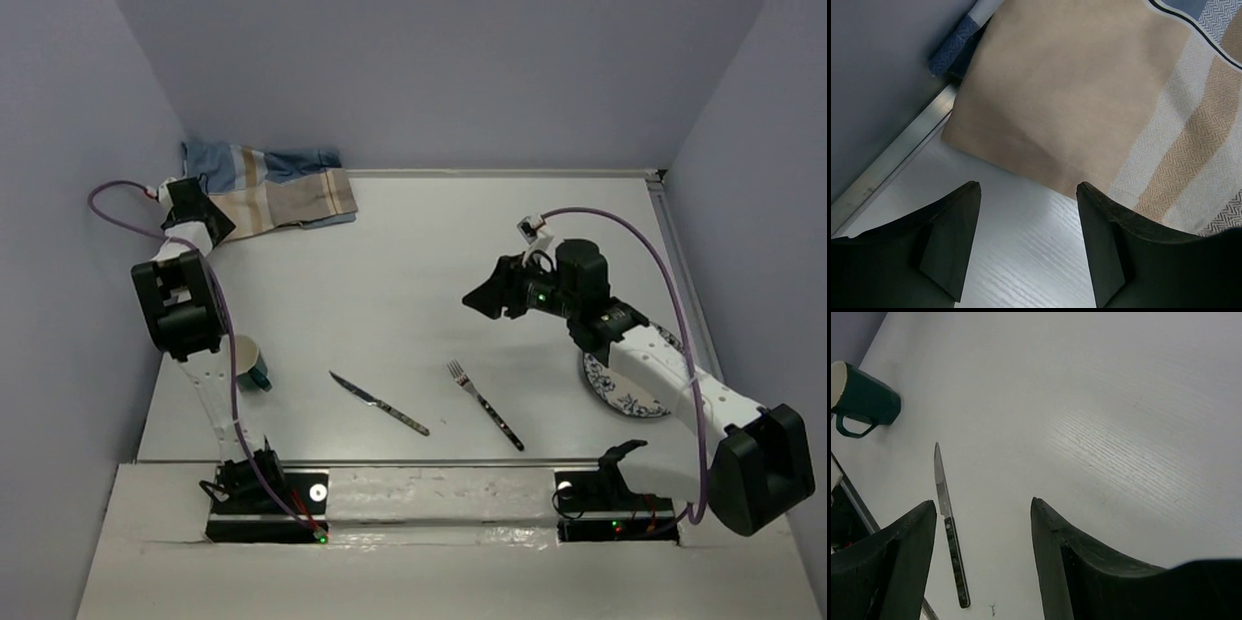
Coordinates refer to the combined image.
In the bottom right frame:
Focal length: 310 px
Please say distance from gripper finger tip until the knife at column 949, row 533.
272 mm
